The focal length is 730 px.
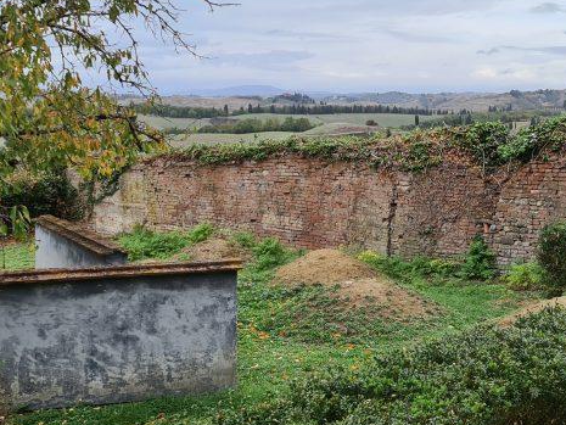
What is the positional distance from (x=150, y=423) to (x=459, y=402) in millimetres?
3827

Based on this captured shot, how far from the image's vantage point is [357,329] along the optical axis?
9330 millimetres

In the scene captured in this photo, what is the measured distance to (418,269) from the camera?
14.4 meters

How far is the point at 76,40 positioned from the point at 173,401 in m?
3.90

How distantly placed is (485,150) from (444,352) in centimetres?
1145

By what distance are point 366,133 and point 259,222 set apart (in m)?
3.46

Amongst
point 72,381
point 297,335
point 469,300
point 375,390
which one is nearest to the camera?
point 375,390

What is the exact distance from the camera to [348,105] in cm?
3296

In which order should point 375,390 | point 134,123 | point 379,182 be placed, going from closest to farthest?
1. point 375,390
2. point 134,123
3. point 379,182

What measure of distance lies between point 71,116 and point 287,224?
1045 cm

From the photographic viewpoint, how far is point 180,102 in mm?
30294

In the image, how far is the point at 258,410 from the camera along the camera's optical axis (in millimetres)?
3040

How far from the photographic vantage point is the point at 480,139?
14.5 meters

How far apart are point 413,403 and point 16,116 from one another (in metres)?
5.21

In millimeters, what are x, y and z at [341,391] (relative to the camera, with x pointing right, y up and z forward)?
(259, -785, 3212)

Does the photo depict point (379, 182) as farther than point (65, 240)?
Yes

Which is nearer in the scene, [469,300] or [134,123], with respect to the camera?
[134,123]

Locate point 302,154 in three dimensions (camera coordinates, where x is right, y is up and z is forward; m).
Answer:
(0.47, 1.37, 17.12)

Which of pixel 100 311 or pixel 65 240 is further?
pixel 65 240

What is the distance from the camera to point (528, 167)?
13891 millimetres

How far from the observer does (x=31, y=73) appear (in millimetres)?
7167

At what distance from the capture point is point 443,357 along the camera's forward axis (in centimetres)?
354

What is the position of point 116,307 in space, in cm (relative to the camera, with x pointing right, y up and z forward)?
(-148, -84, 657)
